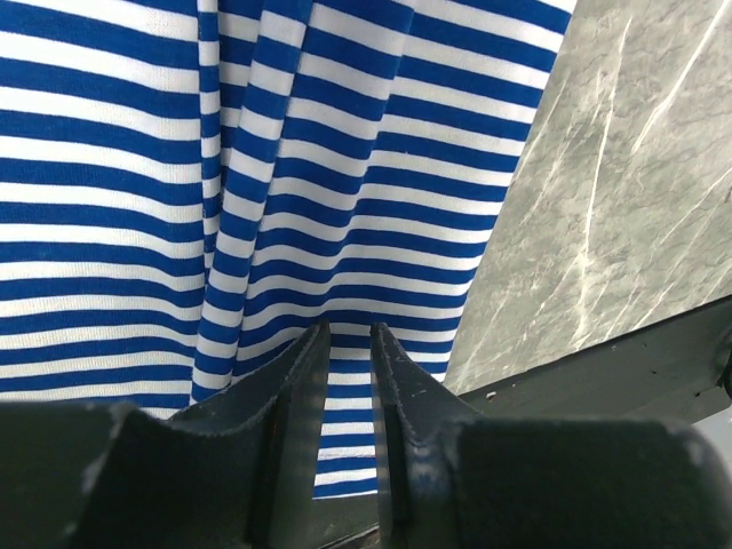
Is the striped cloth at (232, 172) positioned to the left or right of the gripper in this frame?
left

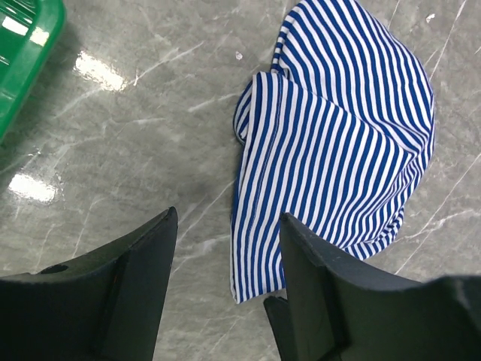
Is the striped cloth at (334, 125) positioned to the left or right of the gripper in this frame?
right

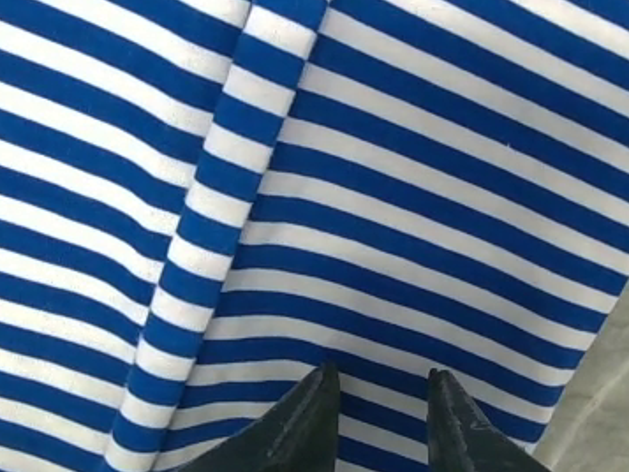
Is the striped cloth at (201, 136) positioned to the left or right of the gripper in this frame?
left

